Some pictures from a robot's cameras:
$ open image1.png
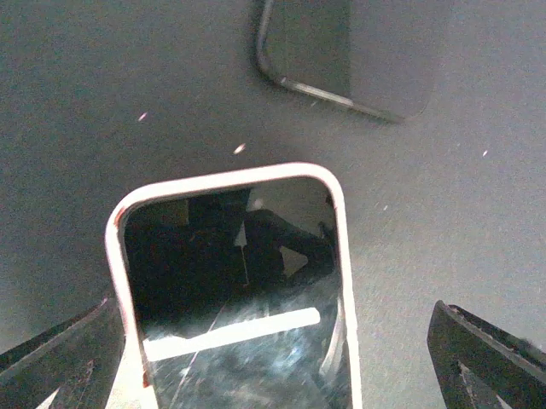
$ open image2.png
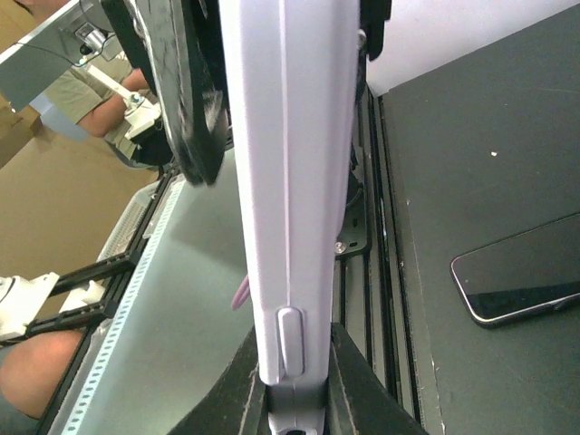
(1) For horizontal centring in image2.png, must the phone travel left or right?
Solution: Left.
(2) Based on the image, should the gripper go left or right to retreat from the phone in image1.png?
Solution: Left.
